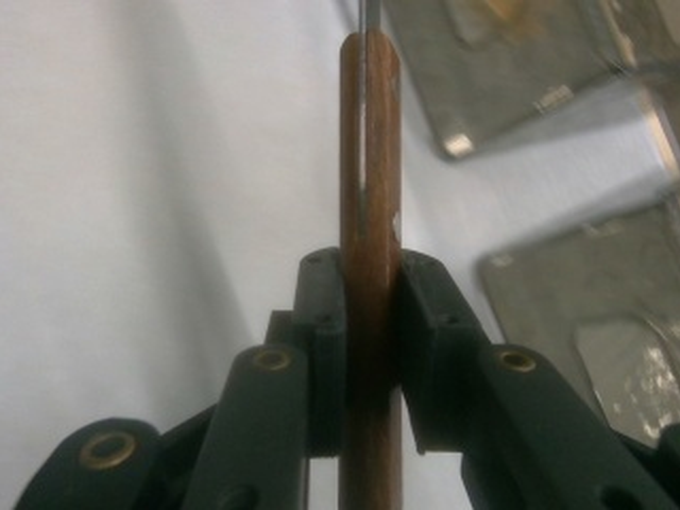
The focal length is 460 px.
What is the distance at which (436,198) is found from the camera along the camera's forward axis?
0.665ft

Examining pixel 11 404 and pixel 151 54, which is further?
pixel 151 54

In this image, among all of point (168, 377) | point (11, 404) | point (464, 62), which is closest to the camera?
point (11, 404)

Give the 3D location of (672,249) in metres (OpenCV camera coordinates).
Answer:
(0.101, -0.002, 0.142)

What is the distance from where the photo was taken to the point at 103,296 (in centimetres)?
12.0

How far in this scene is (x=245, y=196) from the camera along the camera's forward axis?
151 mm

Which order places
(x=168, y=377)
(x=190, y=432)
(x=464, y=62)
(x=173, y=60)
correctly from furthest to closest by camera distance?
(x=464, y=62), (x=173, y=60), (x=168, y=377), (x=190, y=432)

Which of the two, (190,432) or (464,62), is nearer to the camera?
(190,432)

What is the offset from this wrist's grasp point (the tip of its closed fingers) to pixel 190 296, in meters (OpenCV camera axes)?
(-0.049, 0.005, 0.020)

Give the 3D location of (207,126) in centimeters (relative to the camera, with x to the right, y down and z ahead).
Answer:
(-4.3, -4.2, 14.9)

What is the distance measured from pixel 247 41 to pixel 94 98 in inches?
2.41

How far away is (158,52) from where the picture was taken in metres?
0.146

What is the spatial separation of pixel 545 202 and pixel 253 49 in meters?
0.170

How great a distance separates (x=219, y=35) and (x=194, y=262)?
8.3 cm

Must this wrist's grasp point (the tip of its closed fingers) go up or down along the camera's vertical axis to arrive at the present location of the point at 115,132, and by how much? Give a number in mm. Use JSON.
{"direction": "up", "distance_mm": 42}

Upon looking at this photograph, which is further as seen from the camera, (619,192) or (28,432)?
(619,192)

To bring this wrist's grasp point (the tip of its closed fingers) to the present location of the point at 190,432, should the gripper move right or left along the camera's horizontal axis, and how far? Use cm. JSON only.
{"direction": "left", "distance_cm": 2.7}

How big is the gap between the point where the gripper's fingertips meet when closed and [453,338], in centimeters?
4.5

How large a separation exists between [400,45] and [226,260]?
13.1 centimetres

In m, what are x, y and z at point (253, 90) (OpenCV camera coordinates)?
(-0.031, -0.058, 0.163)

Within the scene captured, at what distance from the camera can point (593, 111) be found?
22.3cm

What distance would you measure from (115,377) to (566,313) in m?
0.154

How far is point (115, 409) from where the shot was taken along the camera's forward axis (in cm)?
11.5

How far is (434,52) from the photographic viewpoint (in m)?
0.193

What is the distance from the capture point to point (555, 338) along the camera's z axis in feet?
0.593

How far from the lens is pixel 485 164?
0.228 metres

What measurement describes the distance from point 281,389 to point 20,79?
0.119 metres
